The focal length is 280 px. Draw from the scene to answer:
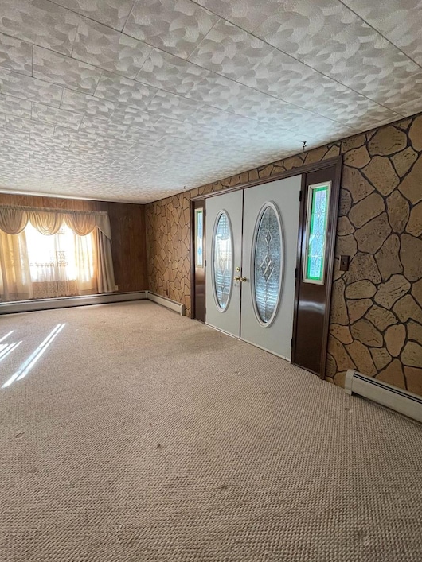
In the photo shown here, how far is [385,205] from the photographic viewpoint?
2.31 m

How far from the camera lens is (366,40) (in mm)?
1326

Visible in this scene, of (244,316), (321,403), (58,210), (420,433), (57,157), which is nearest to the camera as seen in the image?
(420,433)

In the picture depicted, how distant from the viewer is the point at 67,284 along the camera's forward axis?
19.5 feet

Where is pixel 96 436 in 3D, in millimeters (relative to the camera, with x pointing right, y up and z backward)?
(-833, -1143, -1978)

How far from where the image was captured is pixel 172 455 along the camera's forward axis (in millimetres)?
1792

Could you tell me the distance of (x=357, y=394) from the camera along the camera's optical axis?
98.0 inches

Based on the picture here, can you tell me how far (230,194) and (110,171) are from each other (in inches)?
64.3

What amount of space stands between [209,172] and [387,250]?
7.92 ft

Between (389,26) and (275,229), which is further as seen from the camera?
(275,229)

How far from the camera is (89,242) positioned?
611 centimetres

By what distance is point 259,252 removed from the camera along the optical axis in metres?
3.61

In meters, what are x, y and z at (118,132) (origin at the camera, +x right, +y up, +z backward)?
(-0.79, 1.27, -2.46)

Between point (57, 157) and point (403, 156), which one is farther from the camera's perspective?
point (57, 157)

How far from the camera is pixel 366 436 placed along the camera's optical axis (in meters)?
1.95

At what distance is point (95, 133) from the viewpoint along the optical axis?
2.50 meters

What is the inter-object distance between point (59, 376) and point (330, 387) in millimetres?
2776

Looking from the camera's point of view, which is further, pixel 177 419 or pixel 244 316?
pixel 244 316

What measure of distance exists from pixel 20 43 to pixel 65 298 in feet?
17.1

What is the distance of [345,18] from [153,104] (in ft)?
4.05

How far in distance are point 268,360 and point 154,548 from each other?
90.8 inches

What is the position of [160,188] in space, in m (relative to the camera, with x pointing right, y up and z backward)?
(-0.86, 1.57, -4.85)

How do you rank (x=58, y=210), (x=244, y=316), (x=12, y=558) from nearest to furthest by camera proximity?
(x=12, y=558) < (x=244, y=316) < (x=58, y=210)
